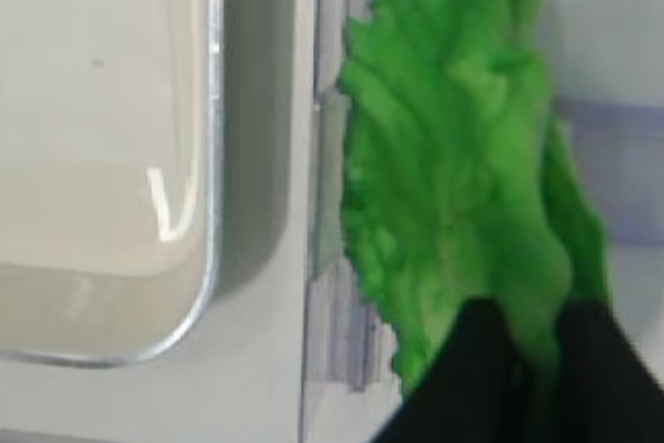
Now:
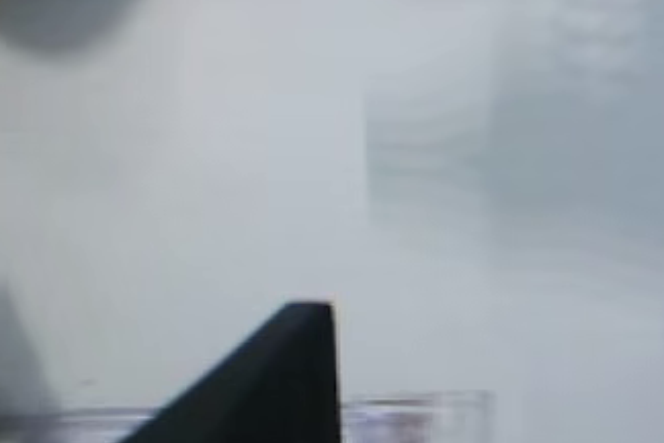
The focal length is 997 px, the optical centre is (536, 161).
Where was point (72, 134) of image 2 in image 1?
out of view
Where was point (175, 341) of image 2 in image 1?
out of view
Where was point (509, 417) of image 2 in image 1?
out of view
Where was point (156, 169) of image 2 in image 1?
out of view
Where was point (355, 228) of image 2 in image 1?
out of view
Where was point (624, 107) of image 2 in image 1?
out of view
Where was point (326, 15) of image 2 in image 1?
out of view
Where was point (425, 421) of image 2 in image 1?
out of view
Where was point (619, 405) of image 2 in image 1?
out of view
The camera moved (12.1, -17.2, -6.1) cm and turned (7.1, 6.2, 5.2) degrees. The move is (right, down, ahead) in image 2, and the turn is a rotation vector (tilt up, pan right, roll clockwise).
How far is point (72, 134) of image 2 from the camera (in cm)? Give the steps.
Match in image 1: out of view, so can't triangulate
Depth ~ 24.7 cm
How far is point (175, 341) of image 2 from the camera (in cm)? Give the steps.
Match in image 1: out of view, so can't triangulate
Depth ~ 25.9 cm
